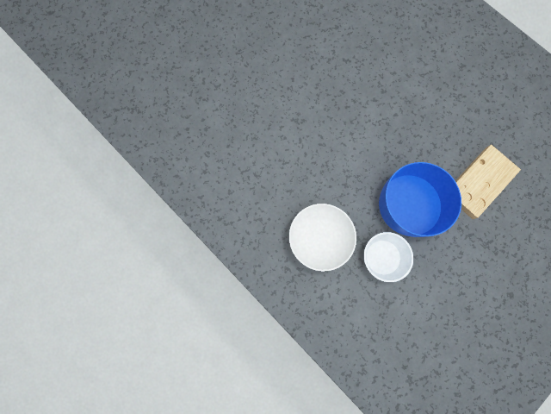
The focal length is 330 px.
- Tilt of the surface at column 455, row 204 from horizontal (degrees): 87
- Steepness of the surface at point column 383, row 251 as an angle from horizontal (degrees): 0
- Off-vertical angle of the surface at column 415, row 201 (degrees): 90
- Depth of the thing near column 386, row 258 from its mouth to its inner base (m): 0.040
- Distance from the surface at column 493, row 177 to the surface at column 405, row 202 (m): 0.228
